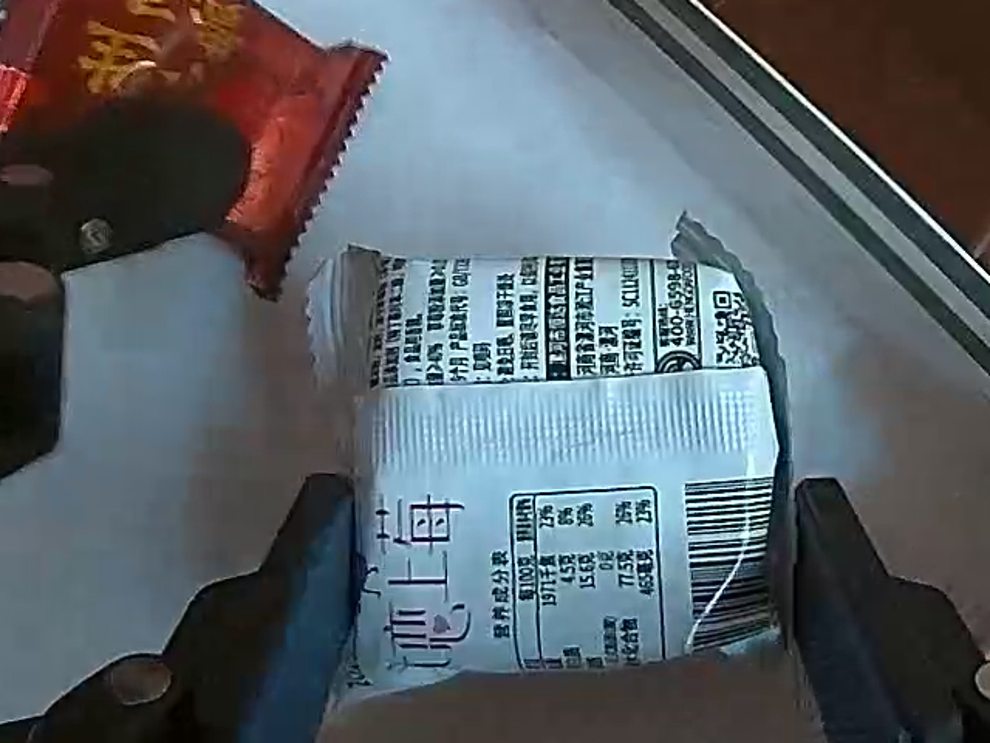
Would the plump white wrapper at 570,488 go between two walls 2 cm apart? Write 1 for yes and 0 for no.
0
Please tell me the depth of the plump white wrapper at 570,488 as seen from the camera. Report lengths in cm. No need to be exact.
~11 cm
